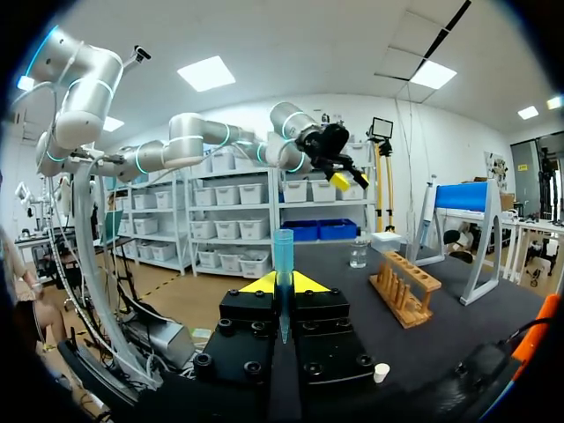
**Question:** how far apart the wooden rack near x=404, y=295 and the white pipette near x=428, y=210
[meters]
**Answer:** 0.31

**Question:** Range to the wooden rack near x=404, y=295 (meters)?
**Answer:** 0.27

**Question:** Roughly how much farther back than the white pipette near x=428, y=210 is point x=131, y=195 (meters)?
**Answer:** 2.00

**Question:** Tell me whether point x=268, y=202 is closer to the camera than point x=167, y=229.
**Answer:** yes

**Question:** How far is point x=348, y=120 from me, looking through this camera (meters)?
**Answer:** 2.47

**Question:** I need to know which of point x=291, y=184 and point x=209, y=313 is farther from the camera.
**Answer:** point x=291, y=184

